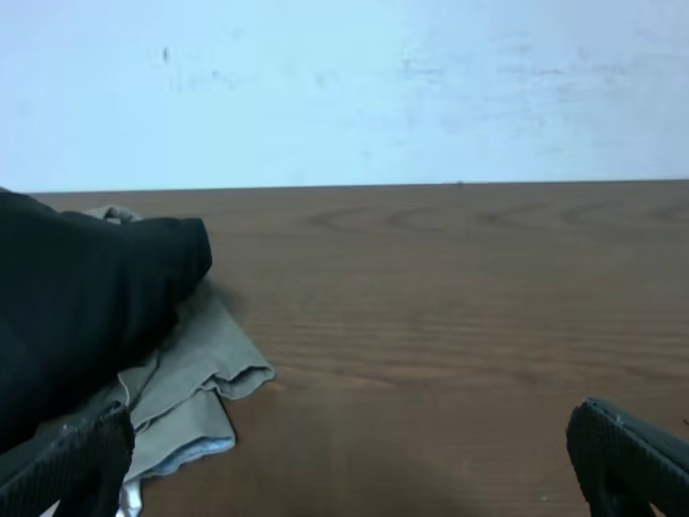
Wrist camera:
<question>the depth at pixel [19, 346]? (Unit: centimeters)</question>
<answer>21.3 cm</answer>
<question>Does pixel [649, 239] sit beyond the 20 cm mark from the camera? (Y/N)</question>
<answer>Y</answer>
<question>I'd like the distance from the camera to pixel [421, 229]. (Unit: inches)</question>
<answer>20.1 in</answer>
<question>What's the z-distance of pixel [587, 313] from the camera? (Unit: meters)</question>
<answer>0.379 m</answer>
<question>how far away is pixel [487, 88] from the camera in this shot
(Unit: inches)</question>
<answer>21.8 in</answer>
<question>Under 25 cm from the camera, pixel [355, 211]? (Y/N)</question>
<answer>N</answer>
